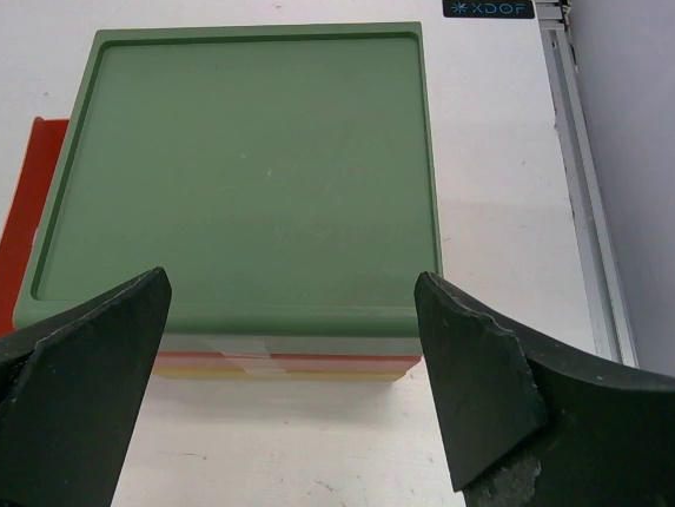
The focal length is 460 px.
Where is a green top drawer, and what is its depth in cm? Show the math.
Pixel: (247, 159)
Opposite edges: (53, 180), (431, 180)
Size in pixels = 431 − 53 = 378 px
Real size ≈ 19.4 cm
Depth = focal length × real size / size in pixels = 460 × 19.4 / 378 = 23.6 cm
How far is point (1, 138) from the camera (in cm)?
52.9
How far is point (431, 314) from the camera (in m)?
0.132
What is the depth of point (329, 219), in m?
0.224
